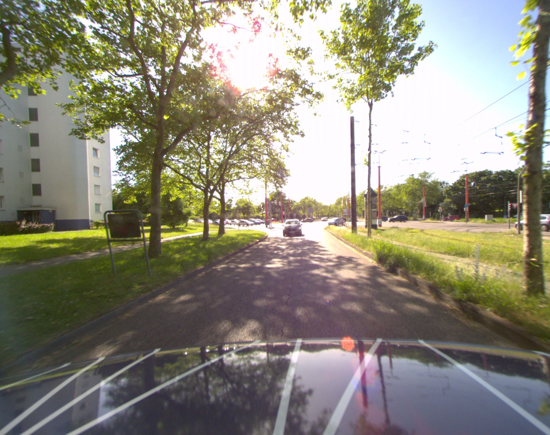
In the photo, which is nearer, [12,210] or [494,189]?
[12,210]

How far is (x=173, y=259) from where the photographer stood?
31.1 feet

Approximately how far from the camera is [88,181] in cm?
3121

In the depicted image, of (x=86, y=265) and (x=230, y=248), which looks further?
(x=230, y=248)

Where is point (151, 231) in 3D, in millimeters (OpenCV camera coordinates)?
(-4714, 552, 9807)

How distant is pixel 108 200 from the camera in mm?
40751

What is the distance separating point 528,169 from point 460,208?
257 feet

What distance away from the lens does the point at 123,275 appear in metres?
7.26

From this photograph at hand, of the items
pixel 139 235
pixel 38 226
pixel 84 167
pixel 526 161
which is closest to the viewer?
pixel 526 161

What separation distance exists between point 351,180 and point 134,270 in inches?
520

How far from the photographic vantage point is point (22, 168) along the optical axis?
28252mm

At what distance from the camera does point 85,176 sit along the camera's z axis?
30794 millimetres

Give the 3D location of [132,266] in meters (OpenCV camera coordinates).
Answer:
(-4.75, 1.67, 8.63)

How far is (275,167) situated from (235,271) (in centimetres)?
1558

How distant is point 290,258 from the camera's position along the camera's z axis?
10180 mm

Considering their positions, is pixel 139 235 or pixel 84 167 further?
pixel 84 167

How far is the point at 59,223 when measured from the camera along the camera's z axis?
2898 cm

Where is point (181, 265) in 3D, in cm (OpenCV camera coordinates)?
(-305, 162, 833)

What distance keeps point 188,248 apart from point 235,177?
13936 mm

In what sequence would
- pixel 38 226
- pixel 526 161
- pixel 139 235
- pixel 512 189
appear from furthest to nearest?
pixel 512 189
pixel 38 226
pixel 139 235
pixel 526 161

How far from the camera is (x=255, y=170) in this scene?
25.8 meters

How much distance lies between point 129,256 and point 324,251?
29.2 ft

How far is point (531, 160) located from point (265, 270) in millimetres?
6799
